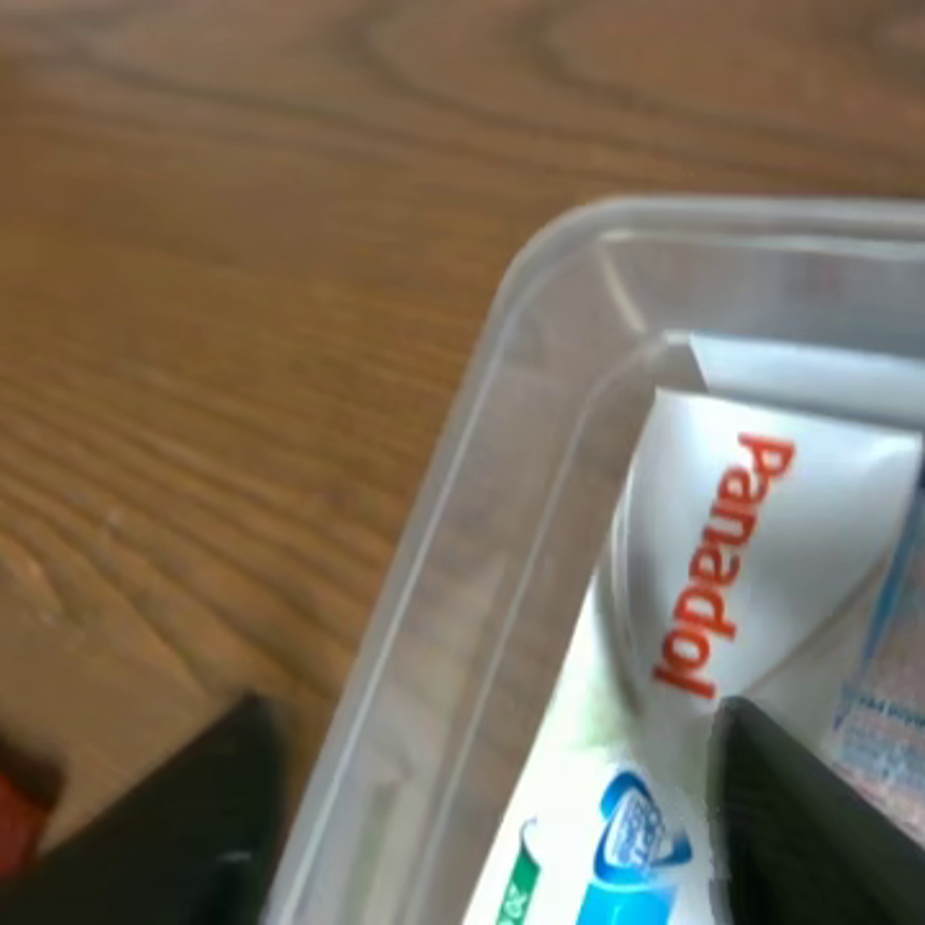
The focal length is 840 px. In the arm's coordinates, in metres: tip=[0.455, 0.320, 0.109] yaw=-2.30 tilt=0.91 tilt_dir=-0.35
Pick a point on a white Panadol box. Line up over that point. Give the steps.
White Panadol box: pixel (736, 579)
Where the gripper would land: (628, 777)
Error right in the picture ≈ 0.021 m
Error up in the picture ≈ 0.031 m
Picture right, in the arm's axes = (cos(yaw), sin(yaw)) = (cos(-2.30), sin(-2.30)) = (-0.666, -0.746)
Picture up, in the arm's axes = (-sin(yaw), cos(yaw)) = (0.746, -0.666)
Move = error right × picture right + error up × picture up = 0.021 × (-0.666, -0.746) + 0.031 × (0.746, -0.666) = (0.009, -0.036) m
New position = tip + move = (0.455, 0.320) + (0.009, -0.036) = (0.464, 0.284) m
Distance to move = √(0.009² + (-0.036)²) = 0.037 m
Lined up to begin with (within 0.02 m)? 0.037 ≥ 0.02, so no
